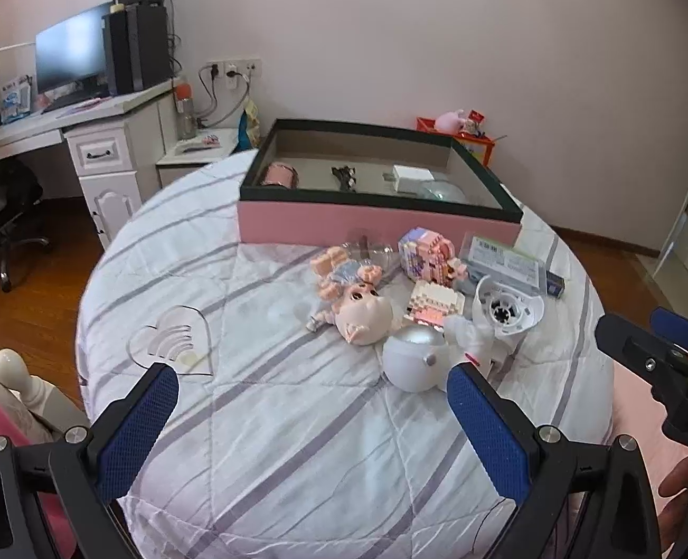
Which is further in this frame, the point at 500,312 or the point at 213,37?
the point at 213,37

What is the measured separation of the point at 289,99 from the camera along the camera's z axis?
1.303 metres

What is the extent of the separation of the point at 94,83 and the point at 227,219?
152.9 cm

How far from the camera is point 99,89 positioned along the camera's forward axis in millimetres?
949

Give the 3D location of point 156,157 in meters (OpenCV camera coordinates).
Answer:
(-0.740, -0.493, 1.078)

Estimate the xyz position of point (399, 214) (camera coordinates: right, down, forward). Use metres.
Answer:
(0.051, -0.058, 0.288)

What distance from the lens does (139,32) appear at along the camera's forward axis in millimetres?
758

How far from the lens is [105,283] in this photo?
23.6cm

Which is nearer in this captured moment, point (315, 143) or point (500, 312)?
point (500, 312)

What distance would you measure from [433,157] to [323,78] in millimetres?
1061

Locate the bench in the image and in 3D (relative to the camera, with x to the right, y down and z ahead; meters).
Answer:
[265, 452], at (-0.042, 0.098, 0.161)

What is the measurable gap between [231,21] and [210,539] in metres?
1.595

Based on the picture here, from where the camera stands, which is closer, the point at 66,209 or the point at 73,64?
the point at 73,64

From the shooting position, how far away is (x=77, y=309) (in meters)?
1.012

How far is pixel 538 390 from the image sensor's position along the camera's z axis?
0.674 feet

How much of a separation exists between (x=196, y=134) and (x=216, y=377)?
4.666 ft

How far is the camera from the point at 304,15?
3.412ft

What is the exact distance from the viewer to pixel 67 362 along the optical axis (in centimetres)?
82.9
